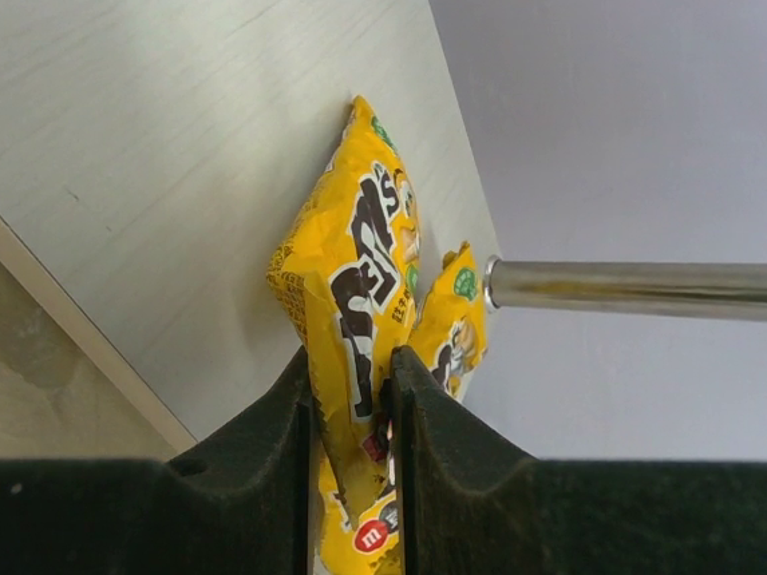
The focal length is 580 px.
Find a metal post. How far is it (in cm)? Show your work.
Position in the image: (708, 293)
Opposite edges: (702, 316), (704, 263)
Apparent span = sqrt((704 - 702)**2 + (316 - 263)**2) = 53 px
True span ~ 2.4 cm
Depth = focal length * true span / apparent span = 580 * 2.4 / 53 = 26.3 cm
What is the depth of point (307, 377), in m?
0.12
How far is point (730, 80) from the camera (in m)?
0.32
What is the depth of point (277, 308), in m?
0.17
